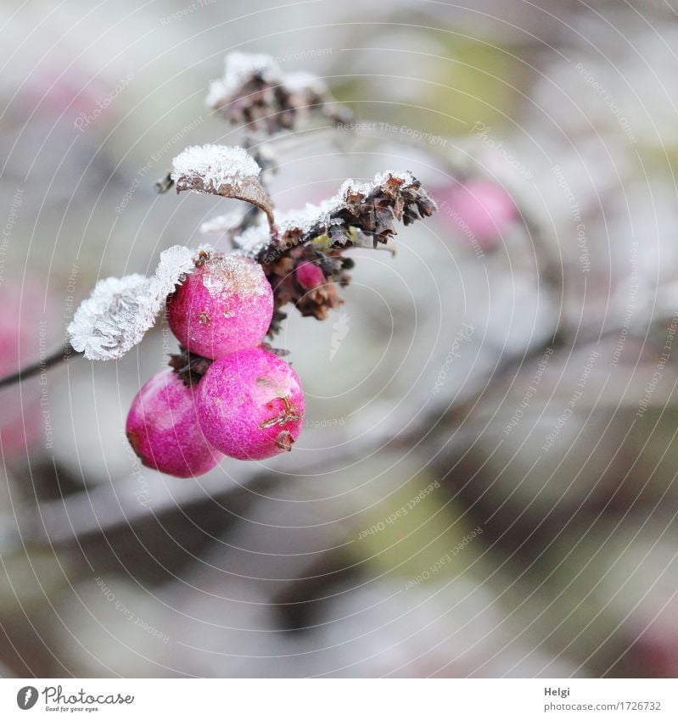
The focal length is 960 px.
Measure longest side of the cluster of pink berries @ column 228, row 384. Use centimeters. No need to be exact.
2 cm
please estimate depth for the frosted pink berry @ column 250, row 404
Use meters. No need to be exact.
0.08 m
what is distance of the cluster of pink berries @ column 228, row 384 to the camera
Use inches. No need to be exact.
3 in
